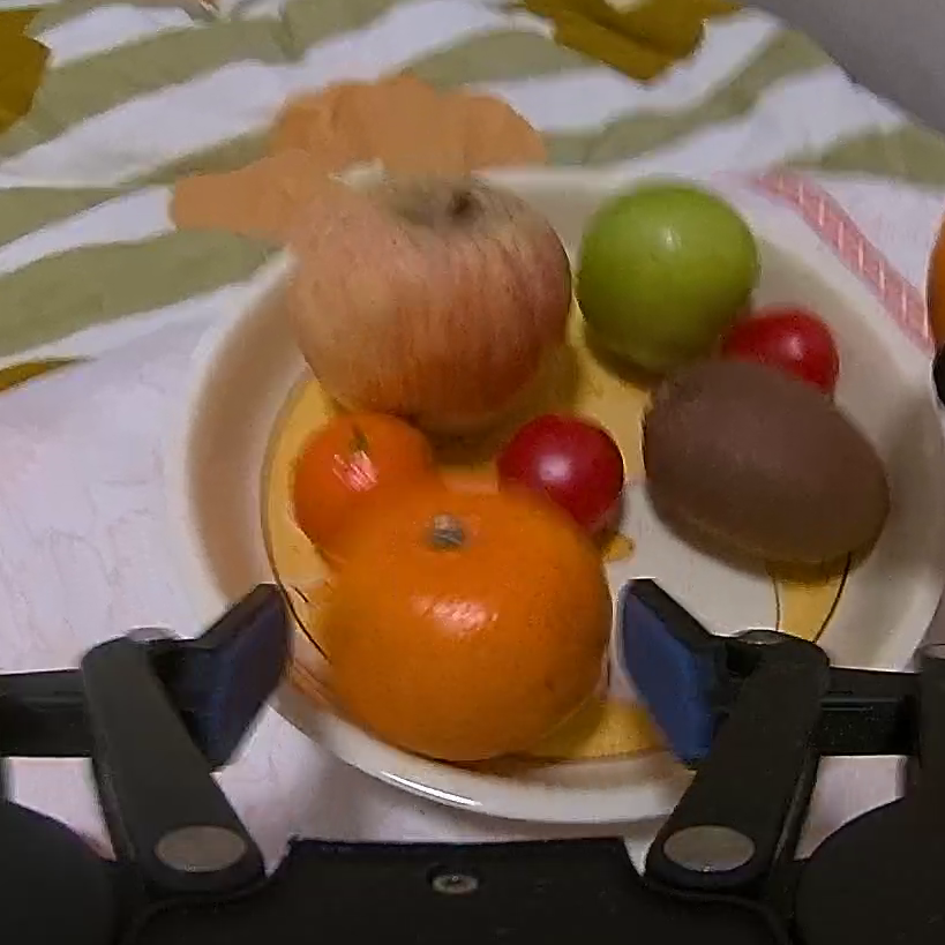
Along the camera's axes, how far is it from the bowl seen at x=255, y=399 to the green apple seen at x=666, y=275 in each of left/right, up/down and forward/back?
right 11.2 centimeters, up 3.3 centimeters and back 0.8 centimeters
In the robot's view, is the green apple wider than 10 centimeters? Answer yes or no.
no
